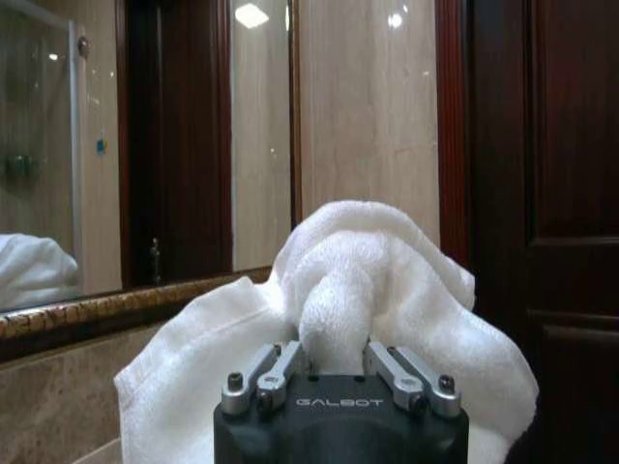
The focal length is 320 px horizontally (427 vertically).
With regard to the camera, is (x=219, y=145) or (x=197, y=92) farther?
(x=197, y=92)

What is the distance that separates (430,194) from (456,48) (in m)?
0.282

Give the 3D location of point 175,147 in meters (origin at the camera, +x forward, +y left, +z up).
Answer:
(1.558, 0.683, 0.325)

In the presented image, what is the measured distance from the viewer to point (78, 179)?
5.876 feet

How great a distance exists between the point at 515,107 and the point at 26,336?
3.477 ft

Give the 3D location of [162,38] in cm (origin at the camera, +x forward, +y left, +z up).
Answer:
(159.9, 76.7, 75.0)

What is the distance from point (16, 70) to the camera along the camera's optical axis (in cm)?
166.6

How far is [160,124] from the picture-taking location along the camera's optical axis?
162.0 centimetres

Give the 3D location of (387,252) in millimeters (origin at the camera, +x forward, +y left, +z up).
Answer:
(222, -52, -9)

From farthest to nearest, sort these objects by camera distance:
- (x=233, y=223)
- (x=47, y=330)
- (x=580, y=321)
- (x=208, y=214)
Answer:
(x=208, y=214)
(x=233, y=223)
(x=580, y=321)
(x=47, y=330)

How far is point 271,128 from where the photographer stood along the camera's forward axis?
113.7 cm

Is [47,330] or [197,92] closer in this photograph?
[47,330]

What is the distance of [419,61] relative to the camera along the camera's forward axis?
2.870ft

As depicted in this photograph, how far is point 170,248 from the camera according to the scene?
1579mm

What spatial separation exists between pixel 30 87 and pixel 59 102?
298mm

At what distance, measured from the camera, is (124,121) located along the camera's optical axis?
1544 millimetres

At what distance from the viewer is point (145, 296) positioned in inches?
20.74

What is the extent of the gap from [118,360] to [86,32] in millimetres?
1879

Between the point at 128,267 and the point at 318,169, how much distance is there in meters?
1.096

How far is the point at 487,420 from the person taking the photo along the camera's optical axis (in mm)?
206

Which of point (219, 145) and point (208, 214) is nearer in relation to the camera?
point (219, 145)

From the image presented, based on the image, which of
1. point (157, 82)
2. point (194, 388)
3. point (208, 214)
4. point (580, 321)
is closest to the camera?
point (194, 388)

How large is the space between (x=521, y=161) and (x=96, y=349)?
0.985 m
